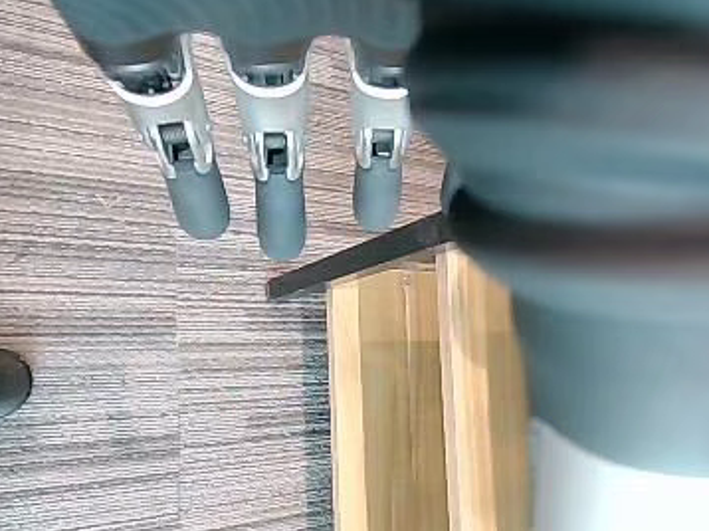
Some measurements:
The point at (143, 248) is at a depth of 57.5 cm.
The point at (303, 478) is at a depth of 62.7 cm.
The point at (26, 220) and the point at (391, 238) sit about 33.0 cm from each other.
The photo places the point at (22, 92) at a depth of 53.8 cm.
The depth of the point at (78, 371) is 52.5 cm.
